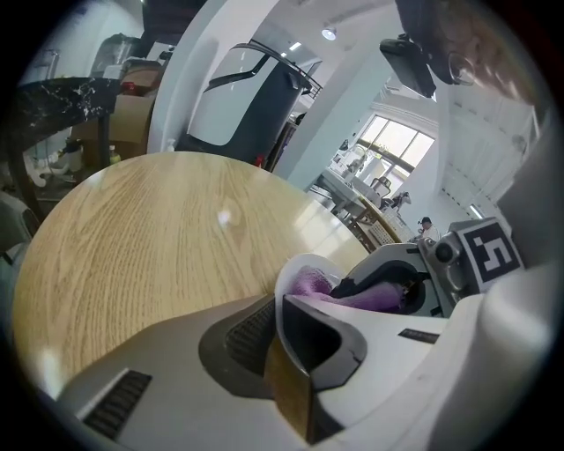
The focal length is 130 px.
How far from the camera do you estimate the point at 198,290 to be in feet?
0.28

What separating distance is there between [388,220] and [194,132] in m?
1.44

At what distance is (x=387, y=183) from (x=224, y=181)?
3421 mm

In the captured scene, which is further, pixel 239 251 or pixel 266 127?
pixel 266 127

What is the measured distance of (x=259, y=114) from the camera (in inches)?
30.28

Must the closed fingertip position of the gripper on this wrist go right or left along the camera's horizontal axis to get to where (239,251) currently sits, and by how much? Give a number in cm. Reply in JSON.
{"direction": "left", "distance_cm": 5.1}

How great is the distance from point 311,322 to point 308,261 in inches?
3.35

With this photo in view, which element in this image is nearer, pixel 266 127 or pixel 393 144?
pixel 266 127

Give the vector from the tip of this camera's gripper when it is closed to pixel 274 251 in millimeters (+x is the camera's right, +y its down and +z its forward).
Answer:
(-16, -22, 44)

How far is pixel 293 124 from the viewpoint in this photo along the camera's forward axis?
100.5cm

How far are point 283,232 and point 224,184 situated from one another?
118 millimetres

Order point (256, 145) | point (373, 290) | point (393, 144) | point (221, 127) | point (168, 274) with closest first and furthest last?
point (168, 274)
point (373, 290)
point (221, 127)
point (256, 145)
point (393, 144)

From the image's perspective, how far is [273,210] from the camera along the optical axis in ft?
0.70

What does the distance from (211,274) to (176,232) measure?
53mm

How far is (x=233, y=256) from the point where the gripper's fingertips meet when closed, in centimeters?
6.0

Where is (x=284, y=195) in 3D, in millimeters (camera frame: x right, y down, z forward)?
(5, -63, 282)

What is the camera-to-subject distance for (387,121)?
13.172 ft

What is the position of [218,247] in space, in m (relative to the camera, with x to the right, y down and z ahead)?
(-0.061, 0.021, 0.120)

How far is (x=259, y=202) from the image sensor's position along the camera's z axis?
0.21 m

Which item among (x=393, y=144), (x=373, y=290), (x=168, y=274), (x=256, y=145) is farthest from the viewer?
(x=393, y=144)

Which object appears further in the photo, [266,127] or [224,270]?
[266,127]

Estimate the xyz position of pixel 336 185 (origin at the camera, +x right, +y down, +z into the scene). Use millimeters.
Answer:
(318, -233, 730)

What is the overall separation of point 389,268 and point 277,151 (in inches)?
48.09

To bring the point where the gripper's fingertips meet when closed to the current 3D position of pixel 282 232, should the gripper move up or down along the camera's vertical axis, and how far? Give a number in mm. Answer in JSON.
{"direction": "up", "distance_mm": 44}

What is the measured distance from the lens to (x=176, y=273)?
0.08 m

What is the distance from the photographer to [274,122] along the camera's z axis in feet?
2.81

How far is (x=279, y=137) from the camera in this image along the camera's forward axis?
1037 mm
